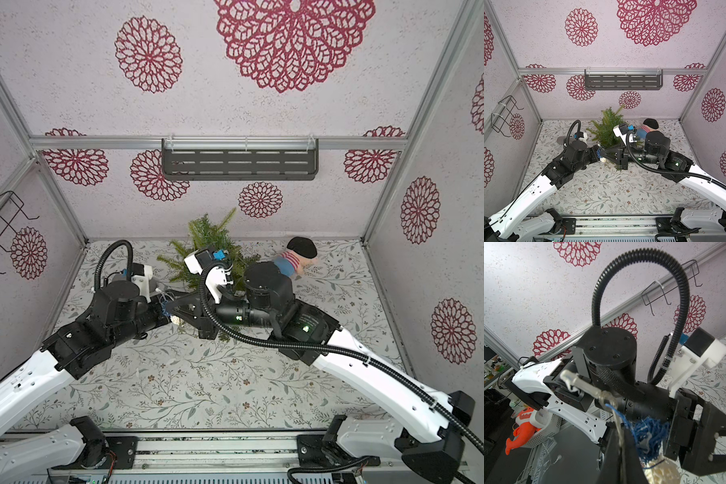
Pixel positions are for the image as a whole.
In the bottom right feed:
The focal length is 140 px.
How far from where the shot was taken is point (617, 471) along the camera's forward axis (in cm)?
6.2

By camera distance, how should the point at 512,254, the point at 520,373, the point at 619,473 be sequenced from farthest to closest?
1. the point at 512,254
2. the point at 520,373
3. the point at 619,473

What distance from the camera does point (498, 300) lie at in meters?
0.544

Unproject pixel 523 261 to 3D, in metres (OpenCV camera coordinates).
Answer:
(-0.273, -0.322, 0.494)

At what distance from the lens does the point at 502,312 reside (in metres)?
0.563

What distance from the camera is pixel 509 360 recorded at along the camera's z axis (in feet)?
2.090

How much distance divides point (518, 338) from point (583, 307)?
0.300 meters

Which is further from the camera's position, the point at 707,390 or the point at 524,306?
the point at 524,306

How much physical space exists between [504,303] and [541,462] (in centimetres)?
68.4

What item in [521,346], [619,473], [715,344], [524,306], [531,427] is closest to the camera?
[619,473]

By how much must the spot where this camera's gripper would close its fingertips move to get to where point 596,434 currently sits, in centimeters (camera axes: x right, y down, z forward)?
(-3.6, 15.3, 32.4)

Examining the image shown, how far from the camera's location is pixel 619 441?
79mm

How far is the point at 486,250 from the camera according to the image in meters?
0.478

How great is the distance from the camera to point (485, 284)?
1.705 ft

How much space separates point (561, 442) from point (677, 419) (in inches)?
29.29

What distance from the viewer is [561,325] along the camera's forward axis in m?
0.601

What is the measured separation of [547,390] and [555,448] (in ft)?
1.946

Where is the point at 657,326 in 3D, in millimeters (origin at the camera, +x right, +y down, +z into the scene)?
(263, -169, 633)

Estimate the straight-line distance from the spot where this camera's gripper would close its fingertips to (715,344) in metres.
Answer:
0.147

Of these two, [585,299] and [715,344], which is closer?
[715,344]

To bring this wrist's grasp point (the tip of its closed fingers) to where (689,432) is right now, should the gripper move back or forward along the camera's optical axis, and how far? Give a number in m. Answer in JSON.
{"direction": "forward", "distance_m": 0.040}

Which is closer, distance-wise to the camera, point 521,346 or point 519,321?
point 519,321

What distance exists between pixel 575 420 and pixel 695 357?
1.195 feet

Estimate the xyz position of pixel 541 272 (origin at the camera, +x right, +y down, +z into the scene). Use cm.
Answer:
(-22.4, -30.2, 51.1)

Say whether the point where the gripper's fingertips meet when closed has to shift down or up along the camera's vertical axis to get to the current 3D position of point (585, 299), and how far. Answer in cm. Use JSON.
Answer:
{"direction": "up", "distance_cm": 29.1}

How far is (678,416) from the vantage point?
0.141 m

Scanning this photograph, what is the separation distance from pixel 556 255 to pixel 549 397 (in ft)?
1.466
